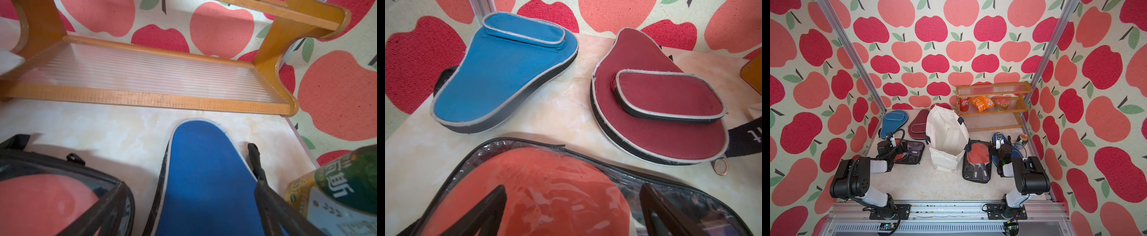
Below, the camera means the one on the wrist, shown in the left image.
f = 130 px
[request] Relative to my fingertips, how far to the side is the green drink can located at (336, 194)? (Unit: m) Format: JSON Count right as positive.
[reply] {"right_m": 0.127}
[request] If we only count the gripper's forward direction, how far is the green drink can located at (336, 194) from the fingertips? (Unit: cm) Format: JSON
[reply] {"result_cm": 1.2}
